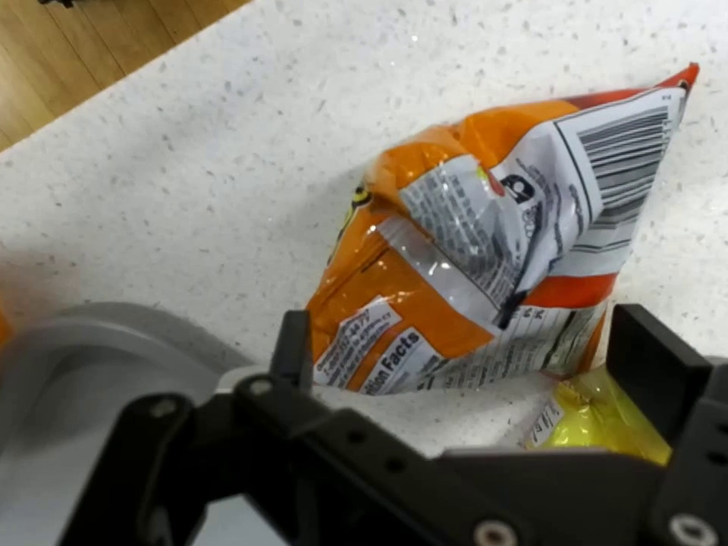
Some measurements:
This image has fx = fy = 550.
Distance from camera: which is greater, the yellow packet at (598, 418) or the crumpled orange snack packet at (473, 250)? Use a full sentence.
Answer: Depth comparison of the yellow packet at (598, 418) and the crumpled orange snack packet at (473, 250): the farther is the yellow packet.
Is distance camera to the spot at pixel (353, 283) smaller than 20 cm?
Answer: Yes
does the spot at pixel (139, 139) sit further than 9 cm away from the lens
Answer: Yes
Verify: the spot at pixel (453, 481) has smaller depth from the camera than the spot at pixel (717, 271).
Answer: Yes
